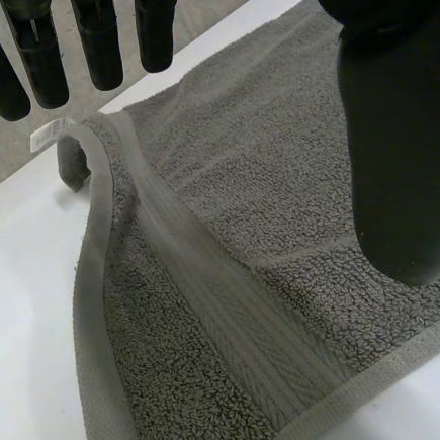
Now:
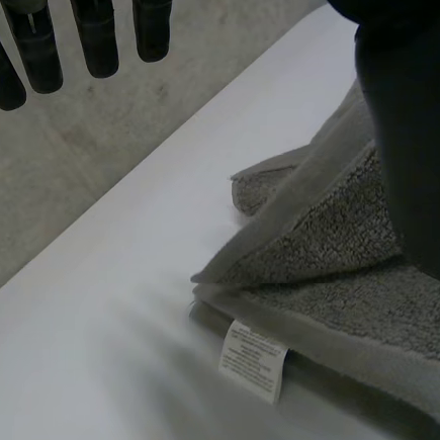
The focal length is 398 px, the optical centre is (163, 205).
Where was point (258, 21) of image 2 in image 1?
out of view
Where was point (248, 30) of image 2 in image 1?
out of view
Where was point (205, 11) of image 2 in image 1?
out of view
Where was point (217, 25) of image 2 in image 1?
out of view
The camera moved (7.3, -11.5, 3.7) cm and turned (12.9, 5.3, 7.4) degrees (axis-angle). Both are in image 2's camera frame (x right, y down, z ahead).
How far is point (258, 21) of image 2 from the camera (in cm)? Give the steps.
Same point in image 1: out of view, so can't triangulate
Depth by eye ~ 83.0 cm
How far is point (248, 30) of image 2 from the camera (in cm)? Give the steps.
Same point in image 1: out of view, so can't triangulate
Depth by eye ~ 81.9 cm
